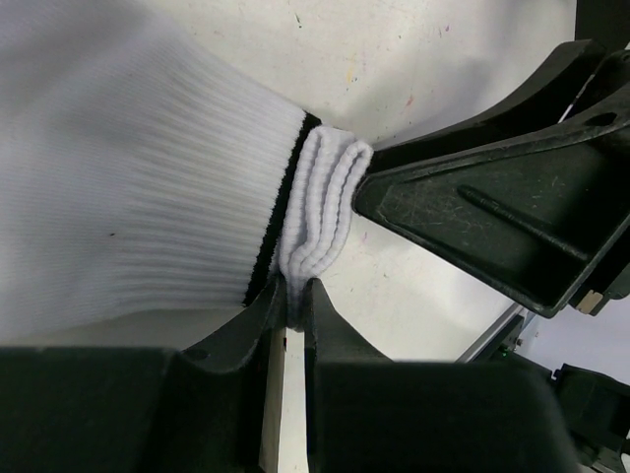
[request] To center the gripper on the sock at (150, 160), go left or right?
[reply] left
